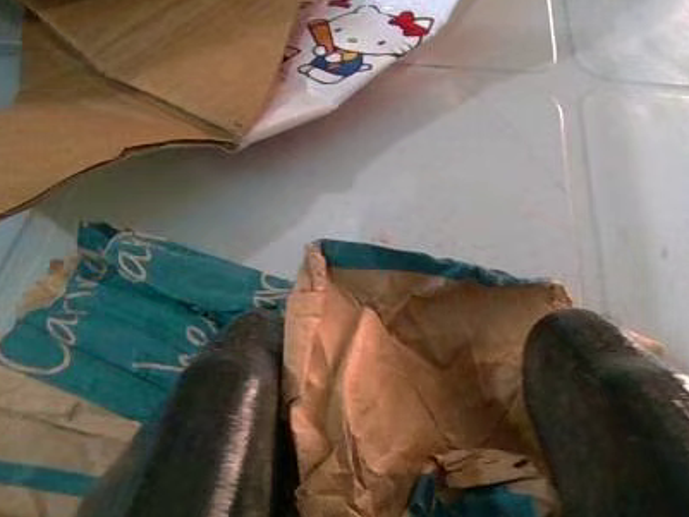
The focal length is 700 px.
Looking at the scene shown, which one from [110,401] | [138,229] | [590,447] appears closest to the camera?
[590,447]

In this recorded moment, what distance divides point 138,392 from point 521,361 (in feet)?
0.177

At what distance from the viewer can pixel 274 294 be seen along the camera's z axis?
0.113 m

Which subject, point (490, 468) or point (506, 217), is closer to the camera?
point (490, 468)

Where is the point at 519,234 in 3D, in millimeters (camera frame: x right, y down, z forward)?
(33, -4, 132)

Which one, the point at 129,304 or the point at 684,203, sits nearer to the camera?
the point at 129,304

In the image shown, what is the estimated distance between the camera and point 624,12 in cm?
17.9

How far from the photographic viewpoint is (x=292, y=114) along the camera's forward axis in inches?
5.22

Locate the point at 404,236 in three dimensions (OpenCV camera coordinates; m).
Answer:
(0.011, -0.004, 0.129)

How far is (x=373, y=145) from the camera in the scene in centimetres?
14.0

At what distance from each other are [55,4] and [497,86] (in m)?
0.094

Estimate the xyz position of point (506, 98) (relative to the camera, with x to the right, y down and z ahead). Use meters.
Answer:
(0.035, -0.035, 0.154)

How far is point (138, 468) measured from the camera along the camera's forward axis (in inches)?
2.44

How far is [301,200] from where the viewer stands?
0.130 meters

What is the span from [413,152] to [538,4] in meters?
0.065

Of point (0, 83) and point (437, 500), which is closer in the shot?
point (437, 500)

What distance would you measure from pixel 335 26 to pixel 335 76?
0.019 meters

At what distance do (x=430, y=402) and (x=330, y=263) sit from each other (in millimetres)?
25

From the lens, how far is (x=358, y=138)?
14.1 cm

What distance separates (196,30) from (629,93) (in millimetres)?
97

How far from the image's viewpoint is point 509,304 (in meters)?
0.107

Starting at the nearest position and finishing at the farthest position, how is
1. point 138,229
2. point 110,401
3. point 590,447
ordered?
point 590,447 < point 110,401 < point 138,229

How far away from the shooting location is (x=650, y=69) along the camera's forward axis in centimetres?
16.6
